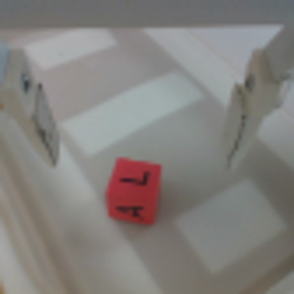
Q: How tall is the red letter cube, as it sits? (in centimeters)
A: 3.7 cm
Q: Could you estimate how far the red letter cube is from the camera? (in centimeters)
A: 26.1 cm
